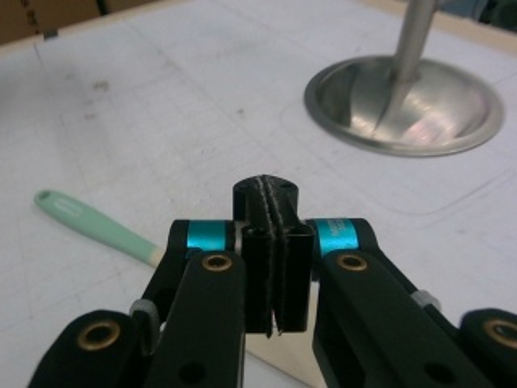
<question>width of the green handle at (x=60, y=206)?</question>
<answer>Looks like 1.6 centimetres.</answer>
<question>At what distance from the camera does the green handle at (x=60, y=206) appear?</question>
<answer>That's 22.8 centimetres.</answer>
